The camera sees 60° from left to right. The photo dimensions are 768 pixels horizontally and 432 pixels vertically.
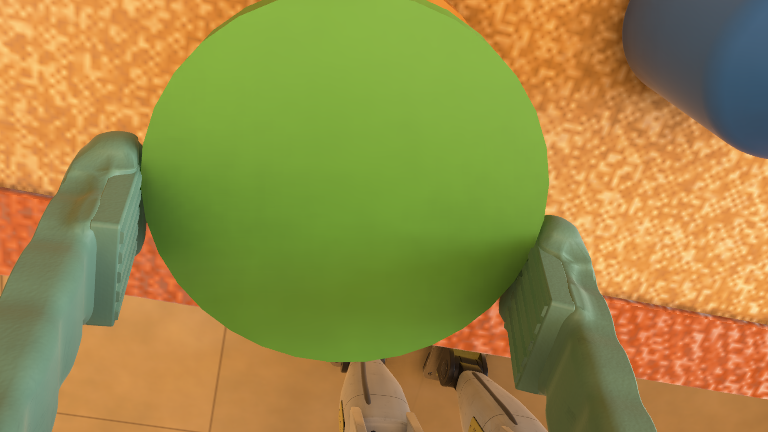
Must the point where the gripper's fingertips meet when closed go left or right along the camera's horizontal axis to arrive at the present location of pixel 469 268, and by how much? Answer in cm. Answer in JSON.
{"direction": "right", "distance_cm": 3.4}

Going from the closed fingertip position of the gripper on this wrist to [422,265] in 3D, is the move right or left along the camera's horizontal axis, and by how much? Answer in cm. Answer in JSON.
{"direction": "right", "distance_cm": 2.2}

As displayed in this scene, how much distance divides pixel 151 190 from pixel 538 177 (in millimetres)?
92

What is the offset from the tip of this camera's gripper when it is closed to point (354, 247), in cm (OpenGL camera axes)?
(0.5, -0.3, 0.8)

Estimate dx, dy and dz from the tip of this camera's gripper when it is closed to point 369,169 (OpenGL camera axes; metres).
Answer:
(0.009, 0.016, 0.018)

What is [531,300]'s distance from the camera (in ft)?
0.52

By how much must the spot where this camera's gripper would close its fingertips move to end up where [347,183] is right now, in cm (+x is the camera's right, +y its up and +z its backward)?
(0.4, 1.2, 1.6)

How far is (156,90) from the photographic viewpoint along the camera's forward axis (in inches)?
10.76

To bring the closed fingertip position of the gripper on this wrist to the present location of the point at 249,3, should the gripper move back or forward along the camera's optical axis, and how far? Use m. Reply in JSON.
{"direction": "forward", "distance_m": 0.083}

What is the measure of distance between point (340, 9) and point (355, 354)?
0.300 feet

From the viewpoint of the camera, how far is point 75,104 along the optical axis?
0.901ft

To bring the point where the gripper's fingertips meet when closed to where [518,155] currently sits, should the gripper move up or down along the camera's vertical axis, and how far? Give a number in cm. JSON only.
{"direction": "up", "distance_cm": 1.9}

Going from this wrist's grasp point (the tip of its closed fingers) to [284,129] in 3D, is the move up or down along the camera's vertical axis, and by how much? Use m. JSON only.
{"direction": "up", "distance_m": 0.024}

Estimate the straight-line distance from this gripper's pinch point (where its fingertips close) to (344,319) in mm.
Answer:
23

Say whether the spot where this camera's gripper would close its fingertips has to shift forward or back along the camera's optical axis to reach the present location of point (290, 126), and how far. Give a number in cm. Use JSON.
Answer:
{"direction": "back", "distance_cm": 2.3}

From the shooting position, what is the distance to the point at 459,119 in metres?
0.15

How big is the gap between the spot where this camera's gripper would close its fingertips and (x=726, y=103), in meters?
0.12

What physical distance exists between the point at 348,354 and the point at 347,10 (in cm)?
9.1

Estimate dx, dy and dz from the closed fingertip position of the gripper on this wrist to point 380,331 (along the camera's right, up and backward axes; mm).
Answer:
(12, -27, -4)

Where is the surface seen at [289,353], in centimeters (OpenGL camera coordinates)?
(-2.6, -3.7, -18.2)
